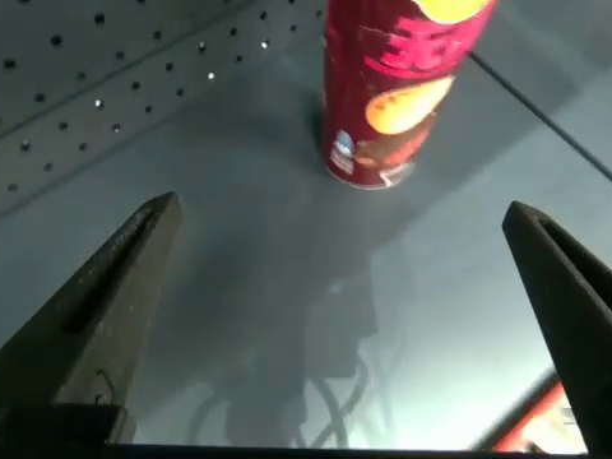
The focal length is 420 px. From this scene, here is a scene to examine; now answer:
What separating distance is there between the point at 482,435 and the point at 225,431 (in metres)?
0.140

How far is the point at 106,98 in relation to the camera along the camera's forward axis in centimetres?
25.4

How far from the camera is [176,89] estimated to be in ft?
0.929

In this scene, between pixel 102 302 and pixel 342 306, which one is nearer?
pixel 102 302

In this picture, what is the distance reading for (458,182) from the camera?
284 mm

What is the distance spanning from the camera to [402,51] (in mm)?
170

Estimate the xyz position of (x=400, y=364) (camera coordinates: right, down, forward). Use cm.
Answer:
(5.5, 7.7, 23.8)

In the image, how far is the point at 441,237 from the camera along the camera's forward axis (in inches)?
10.55

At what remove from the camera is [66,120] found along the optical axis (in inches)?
9.78

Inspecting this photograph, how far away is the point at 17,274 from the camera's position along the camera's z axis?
252 mm

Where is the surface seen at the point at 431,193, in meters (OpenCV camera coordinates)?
(0.084, -0.024, 0.280)

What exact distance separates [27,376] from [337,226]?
0.214 m

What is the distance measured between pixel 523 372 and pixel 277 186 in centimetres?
18.7

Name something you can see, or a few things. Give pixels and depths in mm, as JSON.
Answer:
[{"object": "standing can", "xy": [384, 96], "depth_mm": 196}]

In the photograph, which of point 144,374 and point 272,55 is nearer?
point 144,374

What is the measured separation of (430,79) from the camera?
18.7cm

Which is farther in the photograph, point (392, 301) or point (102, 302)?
point (392, 301)

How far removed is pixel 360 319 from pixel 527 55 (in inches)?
9.91
